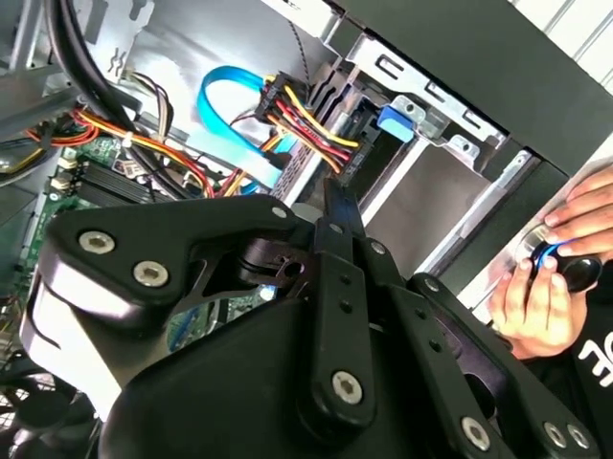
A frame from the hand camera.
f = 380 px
- For the surface at (97,367) and the surface at (450,85), which is farther from the camera?
A. the surface at (450,85)
B. the surface at (97,367)
- A
- what is distance between the surface at (202,387) and the surface at (97,367)
A. 12 centimeters
B. 2 centimeters
C. 7 centimeters
D. 4 centimeters
- B
- Which lies at the greater depth: the surface at (490,316) or the surface at (77,363)?
A. the surface at (490,316)
B. the surface at (77,363)
- A
- Tell me if the surface at (202,387) is beyond 10 centimeters from the camera.
A. No
B. Yes
- A
- Pick the farther one: the surface at (315,342) or the surface at (507,236).
A. the surface at (507,236)
B. the surface at (315,342)
- A
- Based on this photo, what's the distance between the surface at (450,85) and the surface at (490,316)?
A. 69 centimeters
B. 126 centimeters
C. 38 centimeters
- C
- Any idea how far the surface at (507,236) is from the surface at (77,363)?
A. 19 centimeters
B. 44 centimeters
C. 67 centimeters
D. 29 centimeters
- A
